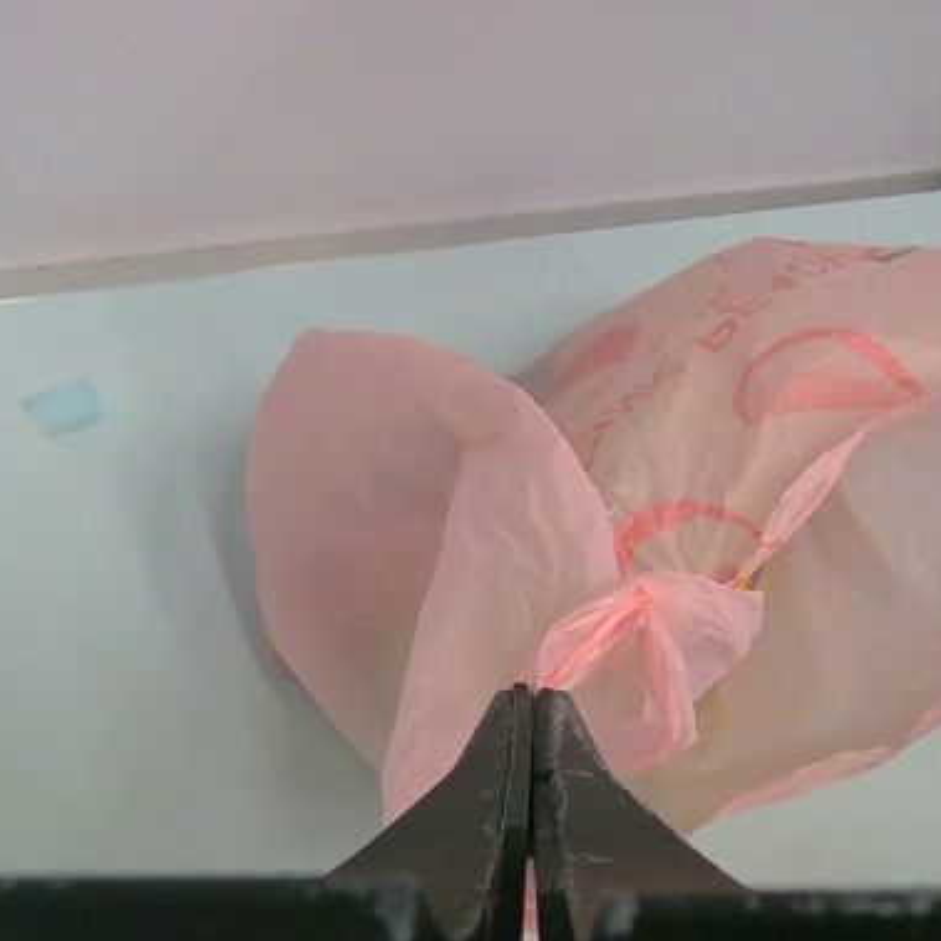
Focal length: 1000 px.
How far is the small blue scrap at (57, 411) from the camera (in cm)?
45.7
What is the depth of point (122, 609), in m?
0.436
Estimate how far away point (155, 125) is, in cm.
48.7
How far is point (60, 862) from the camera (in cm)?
37.5
